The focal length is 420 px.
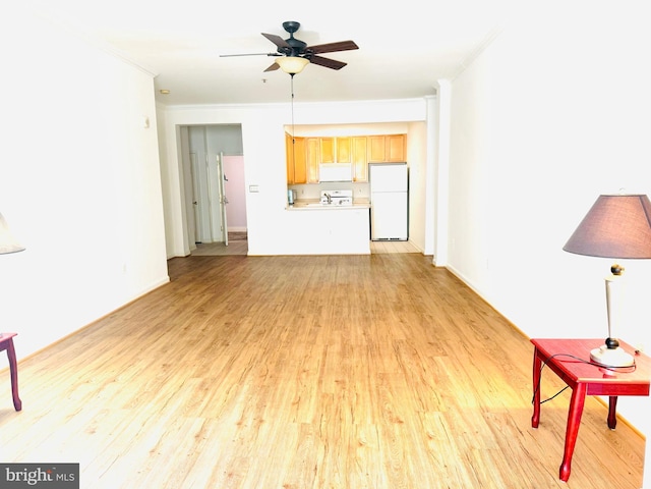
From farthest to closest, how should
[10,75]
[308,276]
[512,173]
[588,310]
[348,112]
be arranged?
[348,112], [308,276], [512,173], [10,75], [588,310]

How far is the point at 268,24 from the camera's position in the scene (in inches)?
143

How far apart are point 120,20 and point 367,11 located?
205 centimetres

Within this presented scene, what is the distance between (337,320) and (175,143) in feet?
16.3

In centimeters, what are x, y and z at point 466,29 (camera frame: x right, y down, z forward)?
(127, -194, 375)

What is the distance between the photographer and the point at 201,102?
6855mm

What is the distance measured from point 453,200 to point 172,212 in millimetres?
4776

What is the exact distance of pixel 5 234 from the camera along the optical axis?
2059 millimetres

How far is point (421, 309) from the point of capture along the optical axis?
4.11 m

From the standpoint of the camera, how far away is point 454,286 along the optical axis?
16.2 ft

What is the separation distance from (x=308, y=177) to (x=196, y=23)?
563cm

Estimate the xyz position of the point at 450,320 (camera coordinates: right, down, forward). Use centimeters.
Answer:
(112, 68, 375)

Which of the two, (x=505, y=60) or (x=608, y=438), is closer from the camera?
(x=608, y=438)

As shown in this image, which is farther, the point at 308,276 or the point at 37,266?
the point at 308,276

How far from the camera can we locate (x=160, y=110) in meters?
7.04

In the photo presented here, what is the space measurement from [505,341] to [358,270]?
9.79ft

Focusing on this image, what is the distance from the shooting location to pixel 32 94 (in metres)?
3.15

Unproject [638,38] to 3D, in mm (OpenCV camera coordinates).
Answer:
(1449, -954, 1930)

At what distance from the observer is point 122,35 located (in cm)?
378

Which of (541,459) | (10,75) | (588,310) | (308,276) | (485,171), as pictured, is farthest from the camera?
(308,276)

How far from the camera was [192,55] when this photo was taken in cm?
438

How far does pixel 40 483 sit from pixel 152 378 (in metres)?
0.94

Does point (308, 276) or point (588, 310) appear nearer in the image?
point (588, 310)
